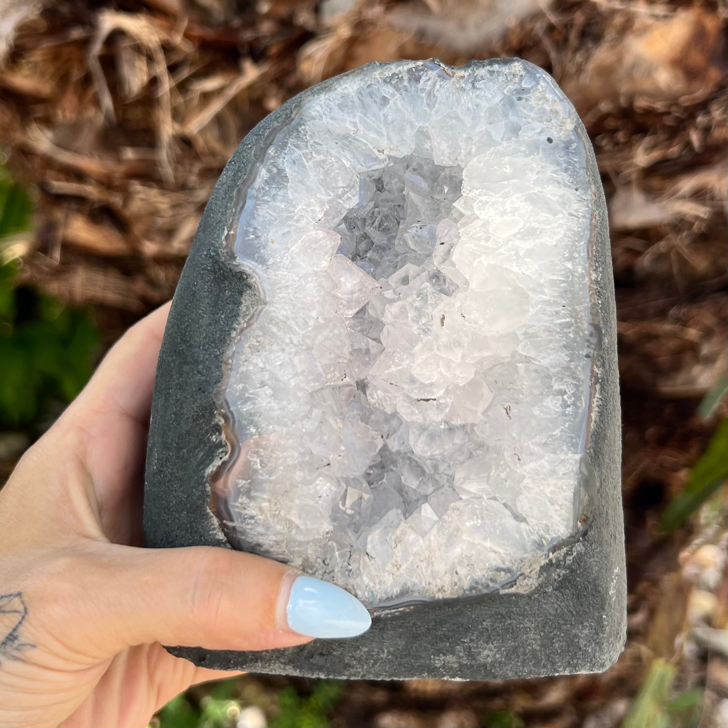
How far off is the mineral specimen from whoever took this picture? A rough figure will do. 0.23 metres
